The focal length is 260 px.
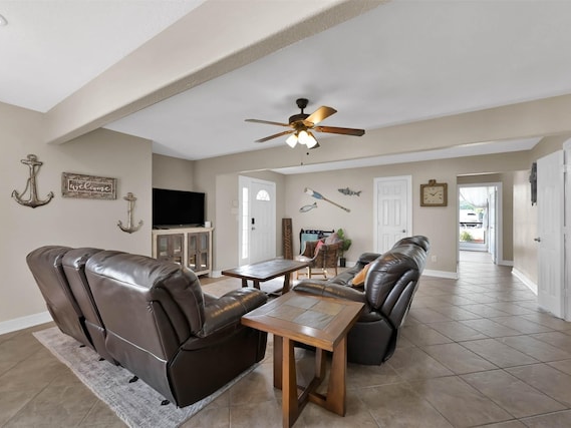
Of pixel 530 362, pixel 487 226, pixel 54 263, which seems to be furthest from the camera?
pixel 487 226

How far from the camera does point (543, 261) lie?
345cm

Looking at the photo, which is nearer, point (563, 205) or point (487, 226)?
point (563, 205)

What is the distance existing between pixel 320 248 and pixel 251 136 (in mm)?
2253

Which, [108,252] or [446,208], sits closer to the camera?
[108,252]

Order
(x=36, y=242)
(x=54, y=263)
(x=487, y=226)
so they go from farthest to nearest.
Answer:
1. (x=487, y=226)
2. (x=36, y=242)
3. (x=54, y=263)

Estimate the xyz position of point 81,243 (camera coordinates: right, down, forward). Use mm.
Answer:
(-2545, 362, 3172)

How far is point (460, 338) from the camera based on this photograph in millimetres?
2623

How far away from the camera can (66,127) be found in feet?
8.28

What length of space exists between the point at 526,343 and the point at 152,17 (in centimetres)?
408

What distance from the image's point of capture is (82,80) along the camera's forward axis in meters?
2.20

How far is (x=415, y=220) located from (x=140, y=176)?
205 inches

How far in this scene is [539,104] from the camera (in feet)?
8.39

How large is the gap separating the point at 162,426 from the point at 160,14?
7.90ft

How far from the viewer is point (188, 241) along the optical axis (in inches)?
181

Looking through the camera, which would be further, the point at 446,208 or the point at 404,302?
the point at 446,208

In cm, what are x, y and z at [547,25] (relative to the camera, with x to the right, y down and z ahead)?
(155, -111, 154)

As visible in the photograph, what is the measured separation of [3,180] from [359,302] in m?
3.71

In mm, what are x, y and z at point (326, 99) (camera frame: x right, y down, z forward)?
(393, -1096, 2464)

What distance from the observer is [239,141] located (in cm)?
392

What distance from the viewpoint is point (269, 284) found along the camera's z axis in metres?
4.56

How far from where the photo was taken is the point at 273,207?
22.3ft

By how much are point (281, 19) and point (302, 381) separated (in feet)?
7.52
